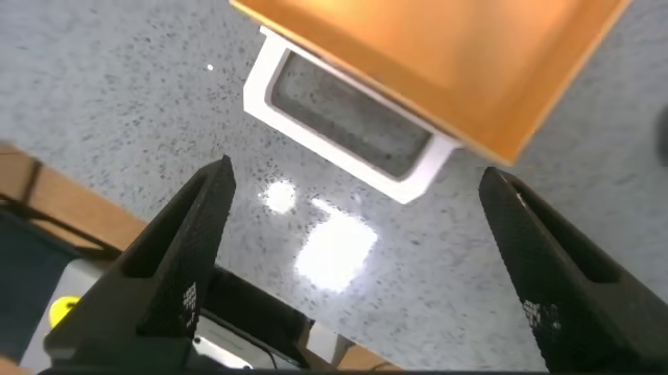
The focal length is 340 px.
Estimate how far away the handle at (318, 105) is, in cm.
23.4
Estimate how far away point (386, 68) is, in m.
0.256
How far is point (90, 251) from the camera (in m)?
0.357
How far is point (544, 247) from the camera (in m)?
0.087
